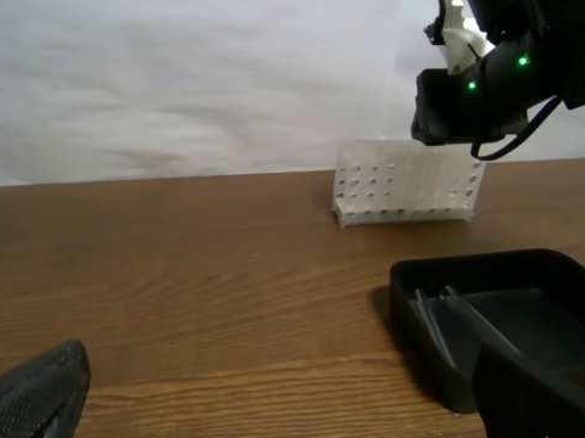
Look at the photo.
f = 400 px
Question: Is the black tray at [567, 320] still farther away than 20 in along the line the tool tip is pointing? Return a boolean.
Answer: False

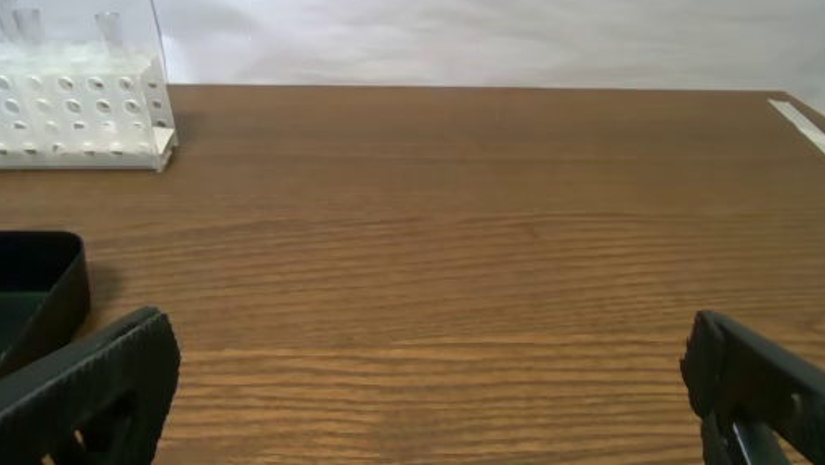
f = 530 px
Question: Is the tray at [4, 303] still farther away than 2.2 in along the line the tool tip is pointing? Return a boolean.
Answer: True

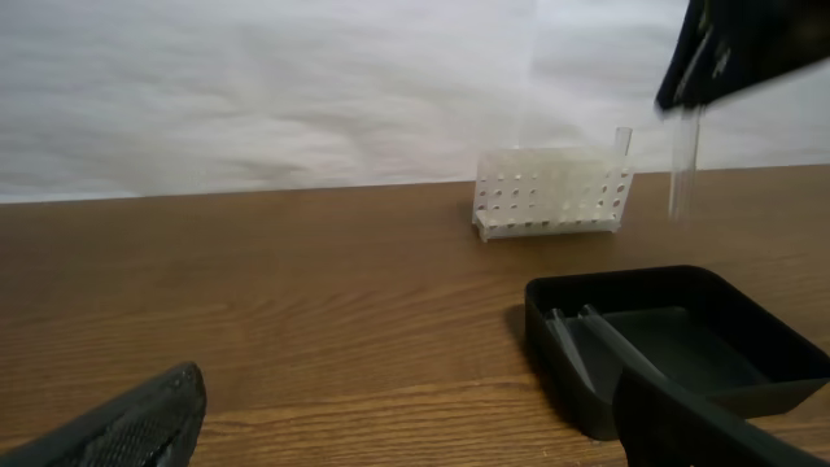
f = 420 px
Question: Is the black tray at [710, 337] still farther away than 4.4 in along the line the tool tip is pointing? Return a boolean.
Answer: True

